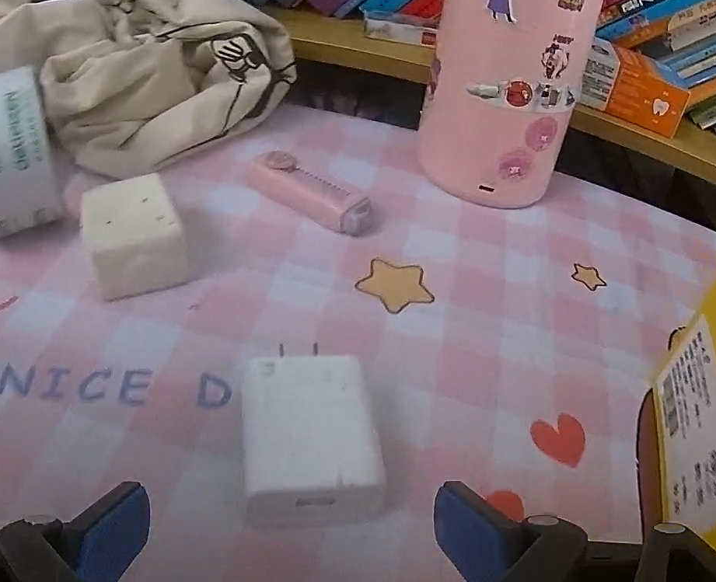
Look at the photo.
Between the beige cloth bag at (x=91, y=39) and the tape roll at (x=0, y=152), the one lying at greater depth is the beige cloth bag.
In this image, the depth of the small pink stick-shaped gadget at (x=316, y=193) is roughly 28.9 centimetres.
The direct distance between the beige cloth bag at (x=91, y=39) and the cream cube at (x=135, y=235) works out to 15.4 centimetres.
